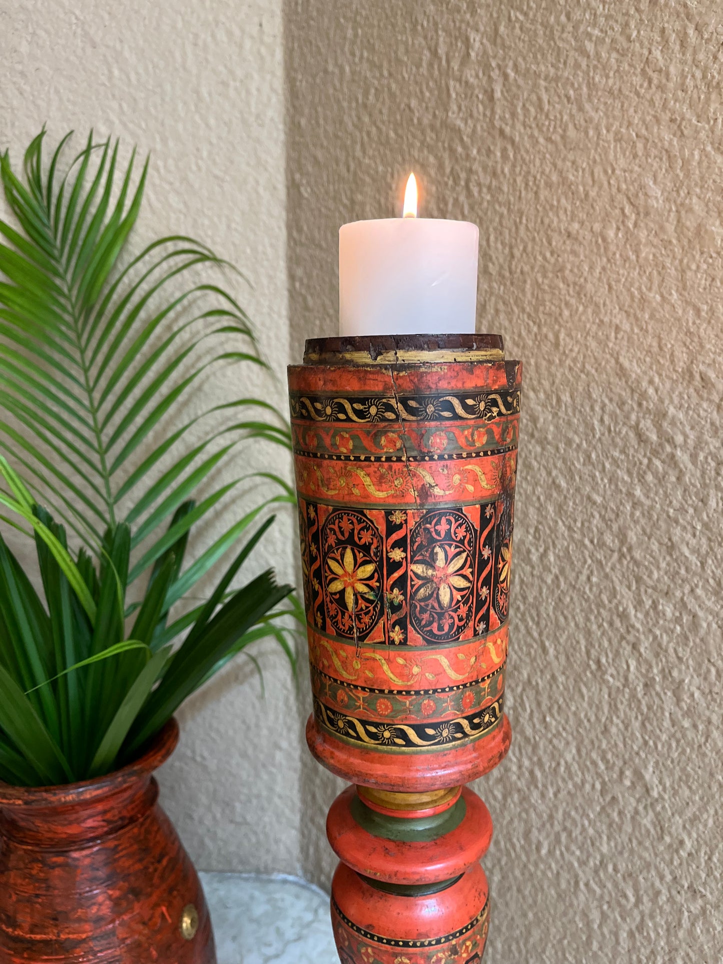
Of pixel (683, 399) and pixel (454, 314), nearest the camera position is pixel (454, 314).
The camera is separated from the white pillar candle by 44.1 cm.
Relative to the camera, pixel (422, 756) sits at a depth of 44.0 cm.
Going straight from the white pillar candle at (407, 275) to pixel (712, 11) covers 24.3 cm.
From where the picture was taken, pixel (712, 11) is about 49.5 cm away.
